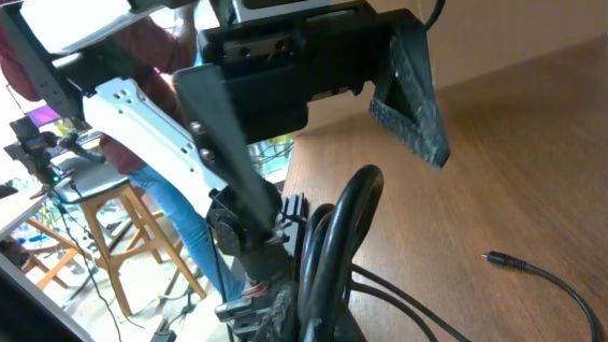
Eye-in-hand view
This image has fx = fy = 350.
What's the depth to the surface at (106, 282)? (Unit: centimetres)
224.8
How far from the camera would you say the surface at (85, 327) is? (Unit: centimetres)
195.8
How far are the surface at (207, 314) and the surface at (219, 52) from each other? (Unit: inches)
69.4
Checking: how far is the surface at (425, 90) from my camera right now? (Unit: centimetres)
17.7
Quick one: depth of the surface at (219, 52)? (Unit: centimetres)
18.2
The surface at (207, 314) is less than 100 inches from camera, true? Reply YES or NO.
YES.
